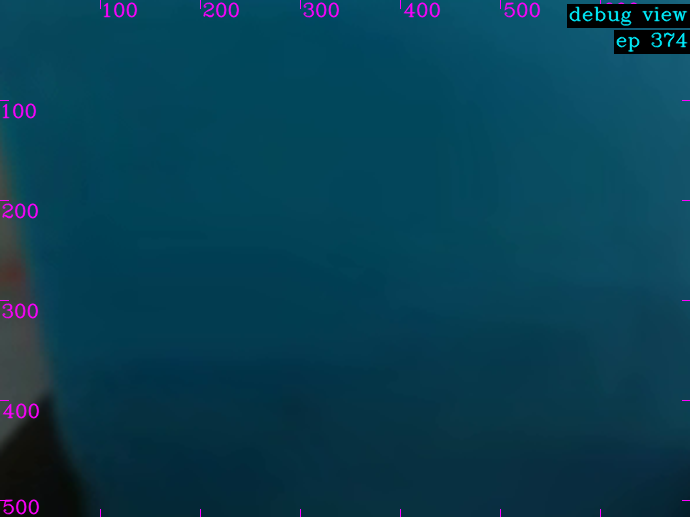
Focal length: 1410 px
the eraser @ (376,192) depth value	0.095 metres
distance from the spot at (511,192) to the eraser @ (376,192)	0.009 metres
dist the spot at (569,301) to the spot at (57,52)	0.039 metres
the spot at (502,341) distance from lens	0.101 metres
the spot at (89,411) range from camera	0.102 metres
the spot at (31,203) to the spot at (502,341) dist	0.034 metres
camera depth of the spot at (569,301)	0.099 metres
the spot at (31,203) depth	0.094 metres
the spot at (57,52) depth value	0.089 metres
